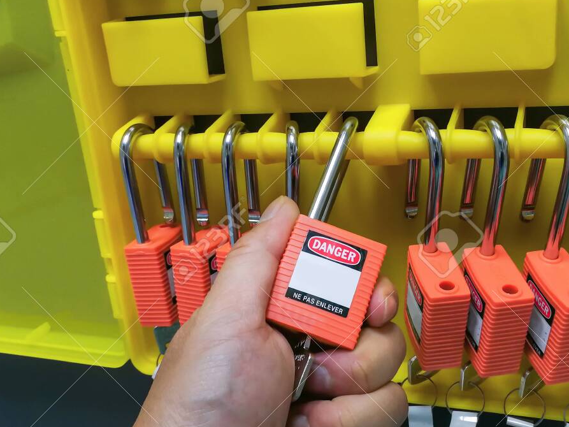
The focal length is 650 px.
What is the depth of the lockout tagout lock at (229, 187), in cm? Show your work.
Opposite edges: (233, 123), (223, 264)
True size ≈ 7.3 cm
Size in the image = √((233 − 223)² + (264 − 123)²) = 141 px
Depth = focal length × true size / size in the image = 650 × 7.3 / 141 = 33.7 cm
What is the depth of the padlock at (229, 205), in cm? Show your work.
Opposite edges: (232, 123), (222, 266)
True size ≈ 7.4 cm
Size in the image = √((232 − 222)² + (266 − 123)²) = 143 px
Depth = focal length × true size / size in the image = 650 × 7.4 / 143 = 33.6 cm
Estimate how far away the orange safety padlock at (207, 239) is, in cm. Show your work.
Opposite edges: (187, 127), (180, 324)
True size ≈ 10.4 cm
Size in the image = √((187 − 180)² + (324 − 127)²) = 197 px
Depth = focal length × true size / size in the image = 650 × 10.4 / 197 = 34.3 cm
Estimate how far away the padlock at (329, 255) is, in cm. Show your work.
Opposite edges: (353, 117), (283, 329)
True size ≈ 9.9 cm
Size in the image = √((353 − 283)² + (329 − 117)²) = 223 px
Depth = focal length × true size / size in the image = 650 × 9.9 / 223 = 28.9 cm
